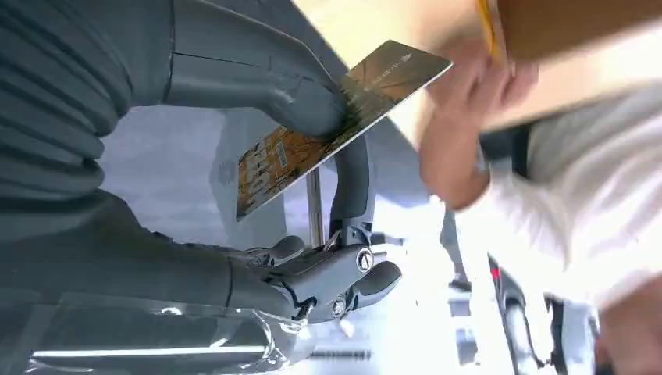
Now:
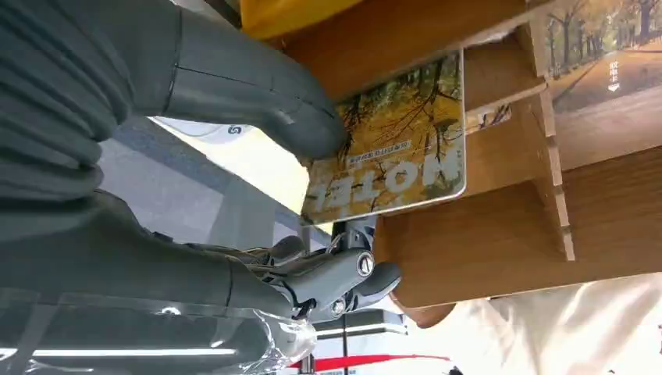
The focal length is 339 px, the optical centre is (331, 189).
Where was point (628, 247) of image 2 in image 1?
out of view
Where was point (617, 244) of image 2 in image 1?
out of view
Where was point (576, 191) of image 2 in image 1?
out of view
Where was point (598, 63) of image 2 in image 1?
out of view
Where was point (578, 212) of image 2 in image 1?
out of view
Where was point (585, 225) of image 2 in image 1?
out of view
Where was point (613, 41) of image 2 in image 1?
out of view
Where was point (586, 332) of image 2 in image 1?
[618, 206]
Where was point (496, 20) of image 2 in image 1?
out of view
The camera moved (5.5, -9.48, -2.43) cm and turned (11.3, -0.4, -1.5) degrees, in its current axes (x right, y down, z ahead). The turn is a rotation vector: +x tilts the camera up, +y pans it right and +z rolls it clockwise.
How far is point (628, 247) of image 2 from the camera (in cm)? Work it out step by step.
Match in image 1: out of view, so can't triangulate
Depth ≈ 16.4 cm
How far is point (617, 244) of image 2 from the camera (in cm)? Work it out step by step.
Match in image 1: out of view, so can't triangulate
Depth ≈ 16.6 cm
